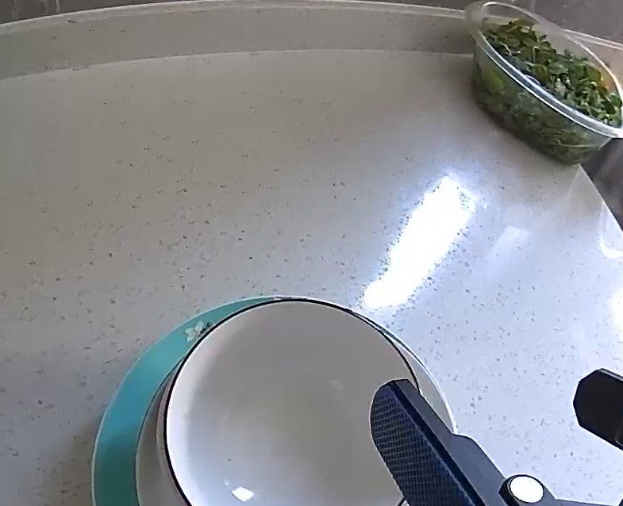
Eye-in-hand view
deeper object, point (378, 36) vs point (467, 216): Point (378, 36)
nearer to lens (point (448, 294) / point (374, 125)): Point (448, 294)
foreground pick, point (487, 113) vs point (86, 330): Point (86, 330)
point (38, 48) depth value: 37.0 centimeters
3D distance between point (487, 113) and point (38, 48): 48.1 centimeters
